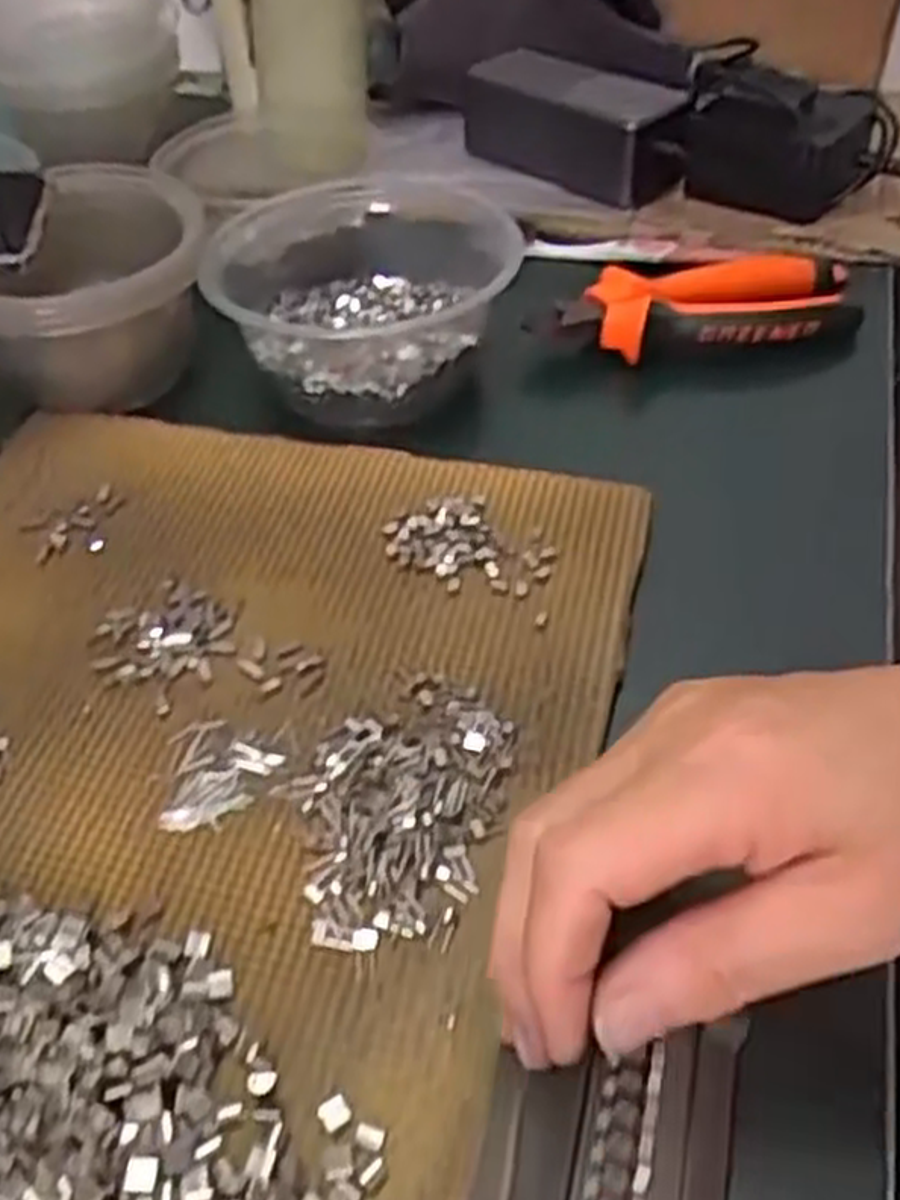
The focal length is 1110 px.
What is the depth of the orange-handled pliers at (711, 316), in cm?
51.5
